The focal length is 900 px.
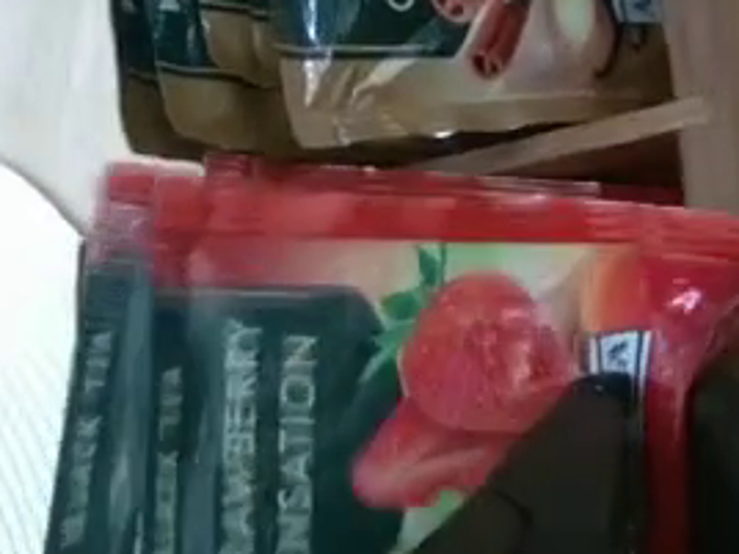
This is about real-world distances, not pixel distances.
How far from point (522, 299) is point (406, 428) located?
0.79 inches

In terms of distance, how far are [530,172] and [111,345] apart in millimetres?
57

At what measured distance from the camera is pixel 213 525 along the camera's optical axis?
110mm

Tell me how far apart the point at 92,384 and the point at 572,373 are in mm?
58

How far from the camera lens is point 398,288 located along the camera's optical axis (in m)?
0.109

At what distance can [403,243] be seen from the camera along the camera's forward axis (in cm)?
11.0

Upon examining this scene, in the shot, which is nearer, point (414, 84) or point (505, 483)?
point (505, 483)

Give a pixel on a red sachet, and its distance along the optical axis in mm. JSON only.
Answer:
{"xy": [696, 332], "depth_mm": 97}

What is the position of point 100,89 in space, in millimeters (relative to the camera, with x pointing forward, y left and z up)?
(259, 71, 51)

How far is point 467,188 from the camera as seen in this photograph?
0.112 metres

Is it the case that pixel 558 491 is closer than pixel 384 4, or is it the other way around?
pixel 558 491

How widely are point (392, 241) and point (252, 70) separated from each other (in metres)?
0.031

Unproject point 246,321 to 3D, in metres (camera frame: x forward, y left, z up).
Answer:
(0.112, 0.014, -0.005)

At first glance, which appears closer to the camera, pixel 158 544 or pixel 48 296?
pixel 158 544

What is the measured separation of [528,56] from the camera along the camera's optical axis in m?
0.121

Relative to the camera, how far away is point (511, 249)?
10.7cm

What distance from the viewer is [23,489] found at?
0.251 metres

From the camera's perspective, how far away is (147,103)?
121 millimetres
